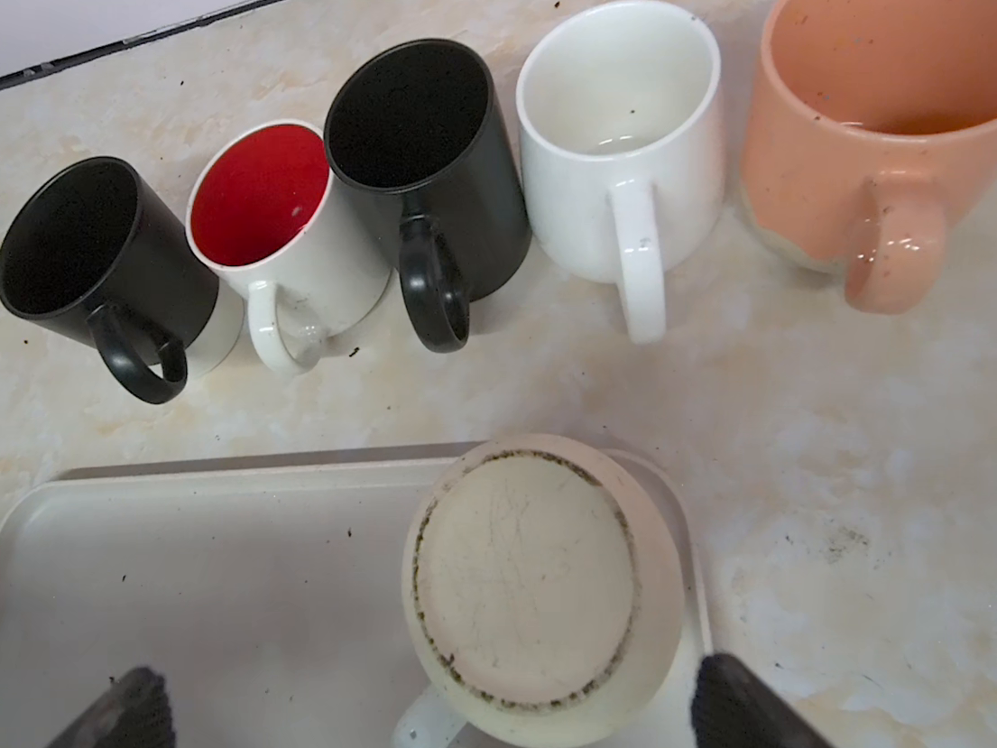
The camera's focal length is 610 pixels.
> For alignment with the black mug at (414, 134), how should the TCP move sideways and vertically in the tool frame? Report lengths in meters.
0.003 m to the left / 0.038 m up.
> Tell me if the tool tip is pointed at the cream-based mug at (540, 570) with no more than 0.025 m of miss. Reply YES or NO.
NO.
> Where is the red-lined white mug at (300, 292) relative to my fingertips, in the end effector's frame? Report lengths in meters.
0.059 m to the left / 0.025 m down / 0.217 m forward.
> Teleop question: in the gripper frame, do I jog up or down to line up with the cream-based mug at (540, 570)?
Down.
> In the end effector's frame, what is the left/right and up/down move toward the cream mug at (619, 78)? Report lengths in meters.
0.097 m to the right / 0.064 m up.
